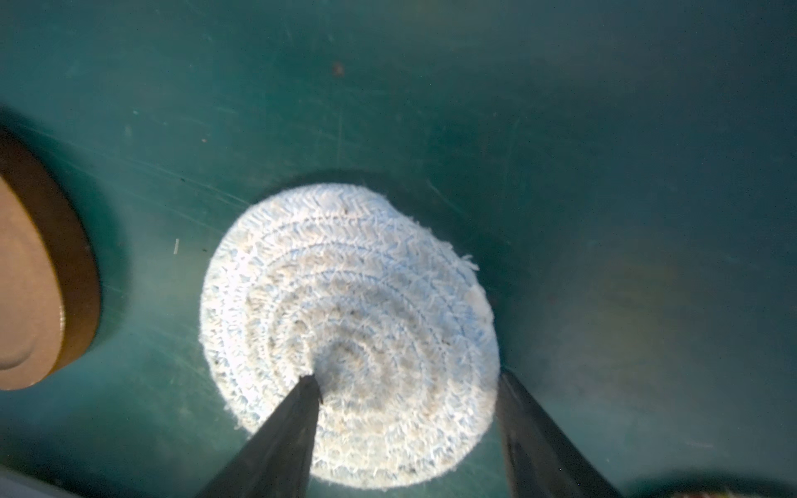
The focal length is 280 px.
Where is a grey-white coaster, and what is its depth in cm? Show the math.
Pixel: (345, 302)
Edge pixels: (218, 246), (486, 431)
Span in the image = √((486 − 218)² + (431 − 246)²) = 326 px
Real span ≈ 10.5 cm
Distance from the camera = focal length × real span / span in the image = 280 × 10.5 / 326 = 9.0 cm
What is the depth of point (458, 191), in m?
0.08
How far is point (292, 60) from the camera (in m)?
0.08
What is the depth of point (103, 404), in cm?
12.9
